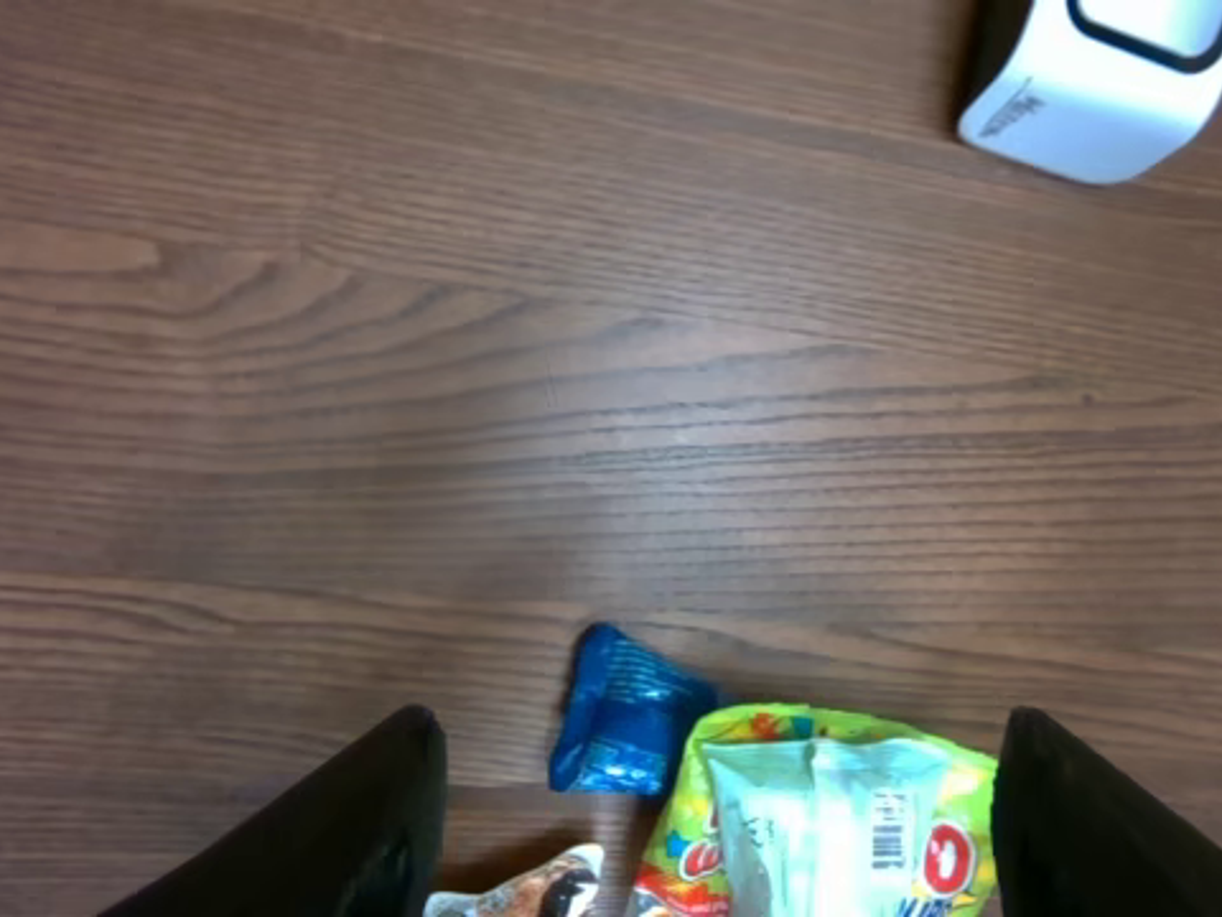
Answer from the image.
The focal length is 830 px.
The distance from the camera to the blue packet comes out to 31.0 cm.
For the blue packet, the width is 4.6 cm.
